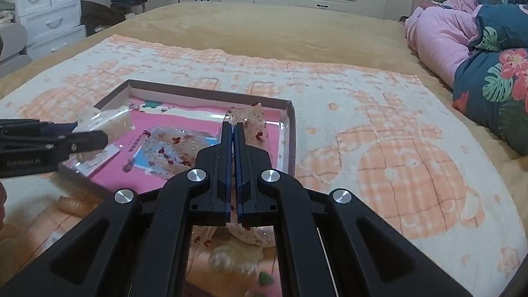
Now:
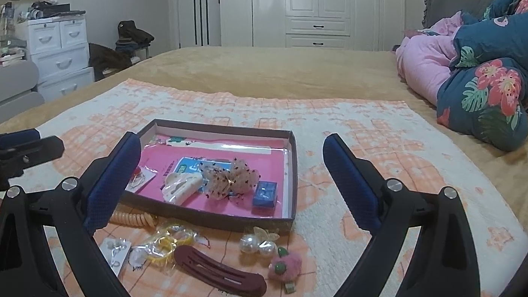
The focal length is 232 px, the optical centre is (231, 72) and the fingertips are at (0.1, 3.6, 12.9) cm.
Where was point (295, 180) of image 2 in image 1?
[292, 166]
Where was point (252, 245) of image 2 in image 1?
[226, 264]
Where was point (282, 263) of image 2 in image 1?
out of view
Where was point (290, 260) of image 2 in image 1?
[273, 294]
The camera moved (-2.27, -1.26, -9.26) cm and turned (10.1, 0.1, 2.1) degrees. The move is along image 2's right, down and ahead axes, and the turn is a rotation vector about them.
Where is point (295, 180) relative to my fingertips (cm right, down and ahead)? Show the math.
Same point in image 1: (292, 166)
Lens distortion: too large to triangulate
Depth ≈ 30.5 cm
Right of the camera ≈ 9.4 cm
Down from the camera ≈ 15.9 cm
Offset = (right, down, depth) − fingertips = (9.4, 15.9, 30.5) − (0.1, 3.6, 12.9) = (9.3, 12.3, 17.6) cm
Between the fingers? no
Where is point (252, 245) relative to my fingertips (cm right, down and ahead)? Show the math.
Same point in image 1: (226, 264)
Lens distortion: too large to triangulate
Depth ≈ 20.3 cm
Right of the camera ≈ 2.3 cm
Down from the camera ≈ 19.2 cm
Offset = (right, down, depth) − fingertips = (2.3, 19.2, 20.3) − (0.1, 3.6, 12.9) = (2.2, 15.6, 7.4) cm
Between the fingers? no
